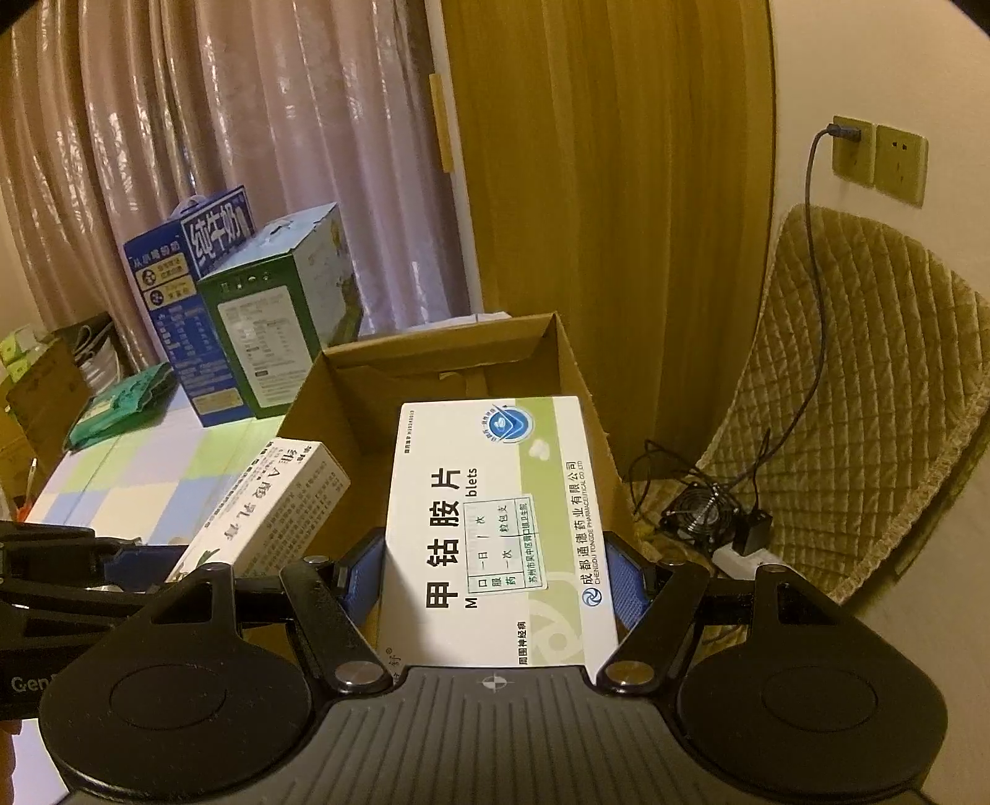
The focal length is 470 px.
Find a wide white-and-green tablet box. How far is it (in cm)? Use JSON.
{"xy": [495, 527], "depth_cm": 13.2}
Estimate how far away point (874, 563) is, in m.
0.40
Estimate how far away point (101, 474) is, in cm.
50.4
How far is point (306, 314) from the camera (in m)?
0.47
